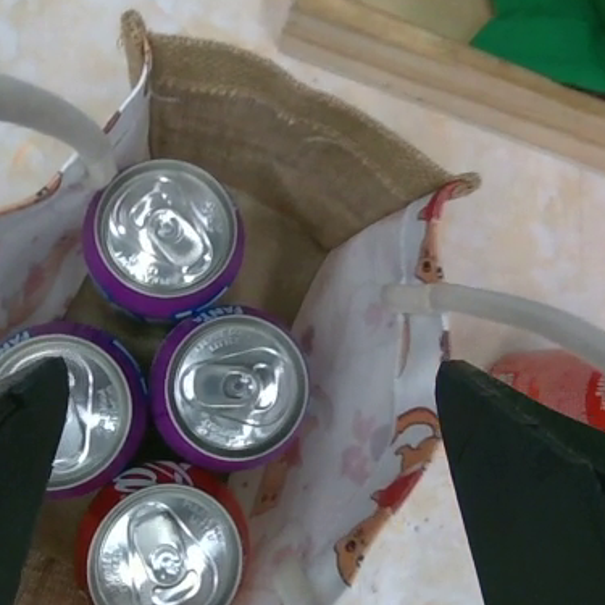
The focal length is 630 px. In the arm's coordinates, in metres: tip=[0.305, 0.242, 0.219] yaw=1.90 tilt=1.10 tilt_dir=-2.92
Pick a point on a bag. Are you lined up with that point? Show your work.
Bag: at (268, 155)
Where the gripper would land if it went straight down: (207, 387)
Error right in the picture ≈ 0.028 m
Error up in the picture ≈ 0.106 m
Picture right, in the arm's axes = (cos(yaw), sin(yaw)) = (cos(1.90), sin(1.90)) = (-0.323, 0.946)
Picture up, in the arm's axes = (-sin(yaw), cos(yaw)) = (-0.946, -0.323)
Move = error right × picture right + error up × picture up = 0.028 × (-0.323, 0.946) + 0.106 × (-0.946, -0.323) = (-0.109, -0.008) m
Goal = tip + move = (0.305, 0.242) + (-0.109, -0.008) = (0.196, 0.234) m
Length of the move = √((-0.109)² + (-0.008)²) = 0.109 m
Lined up (within 0.02 m)? 0.109 ≥ 0.02, so no
